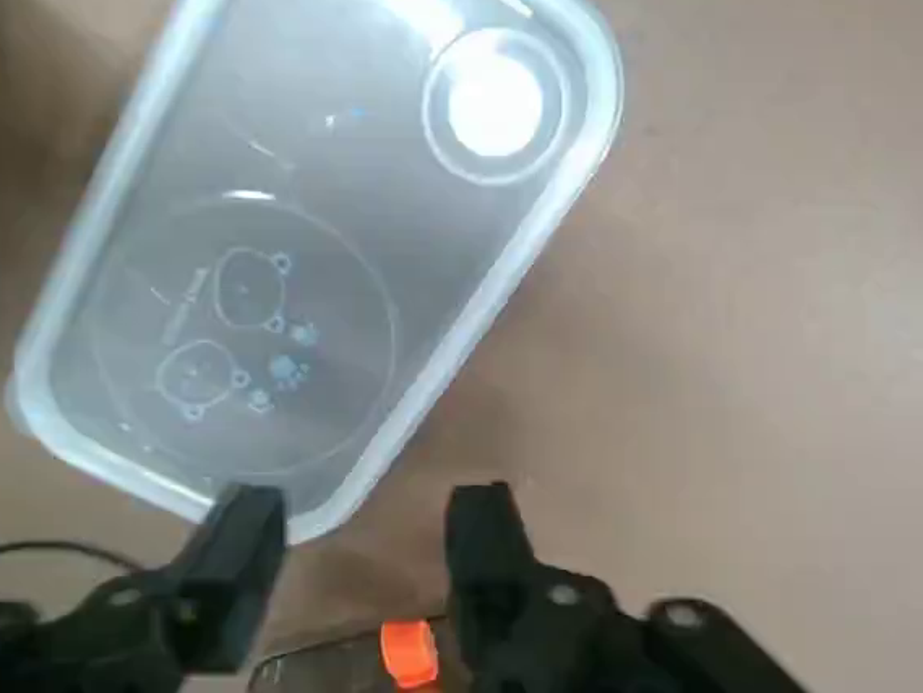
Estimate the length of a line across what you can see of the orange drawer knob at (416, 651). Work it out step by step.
Physical span ≈ 1.7 cm
Edge pixels: (383, 658), (436, 648)
Span in pixels = √((436 − 383)² + (658 − 648)²) = 54 px
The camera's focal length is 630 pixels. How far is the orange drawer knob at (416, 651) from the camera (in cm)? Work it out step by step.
Depth = focal length × physical span ÷ span in pixels = 630 × 1.7 ÷ 54 = 19.8 cm
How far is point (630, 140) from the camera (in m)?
0.174
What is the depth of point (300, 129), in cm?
16.8
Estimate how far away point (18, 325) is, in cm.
18.3
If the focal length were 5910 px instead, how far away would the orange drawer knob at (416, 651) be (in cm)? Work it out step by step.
Depth = focal length × physical span ÷ span in pixels = 5910 × 1.7 ÷ 54 = 186.1 cm
